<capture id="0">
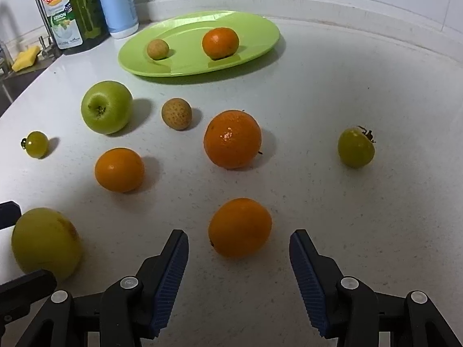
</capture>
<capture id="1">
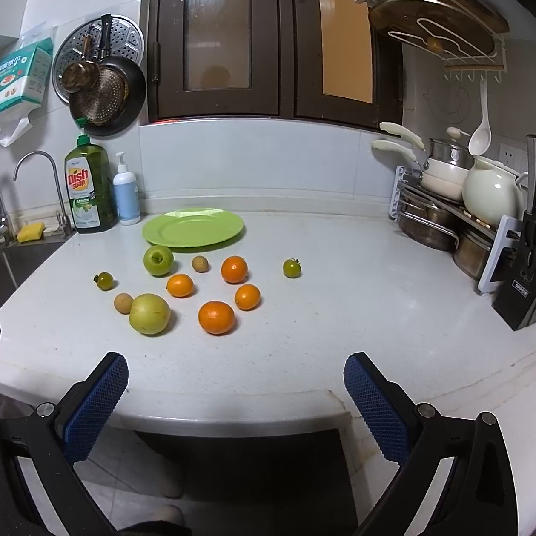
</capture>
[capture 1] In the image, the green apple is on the left.
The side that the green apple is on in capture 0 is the left.
